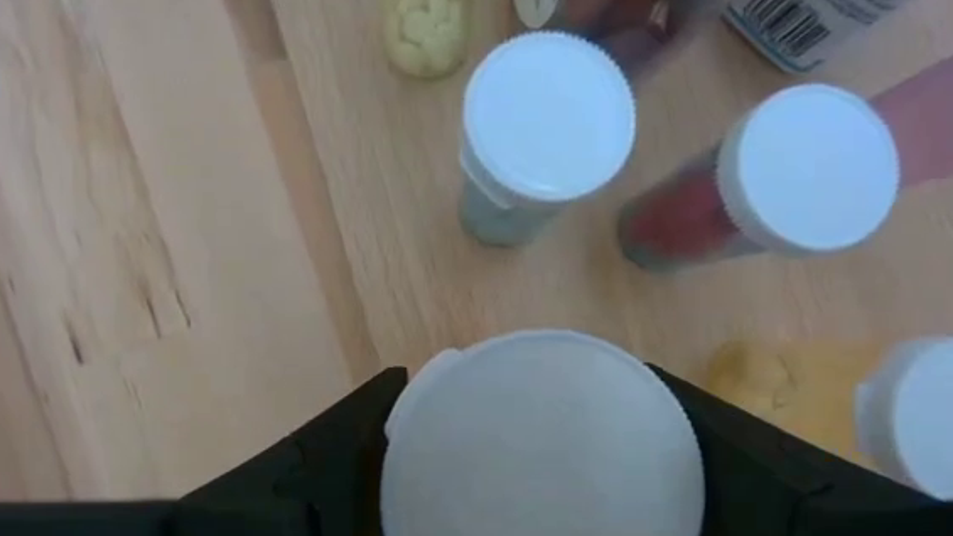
Turn the photo upside down with a half-turn. Is the small bottle at (549, 96) then to the right or left of the white cap at (807, 176)? Right
In the camera image, is it false that the small bottle at (549, 96) isn't on the white cap at (807, 176)'s left? Yes
